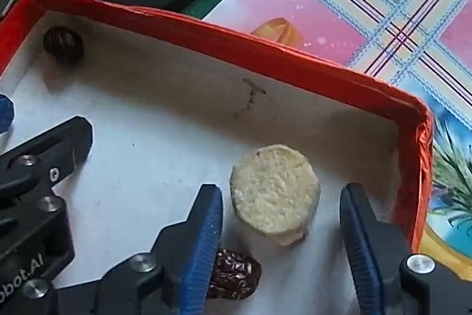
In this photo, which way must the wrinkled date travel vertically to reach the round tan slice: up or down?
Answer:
up
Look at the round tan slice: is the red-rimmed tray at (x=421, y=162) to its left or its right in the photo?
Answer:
right
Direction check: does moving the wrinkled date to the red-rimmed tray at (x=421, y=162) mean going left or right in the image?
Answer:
right
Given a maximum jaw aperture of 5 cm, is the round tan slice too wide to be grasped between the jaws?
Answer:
no
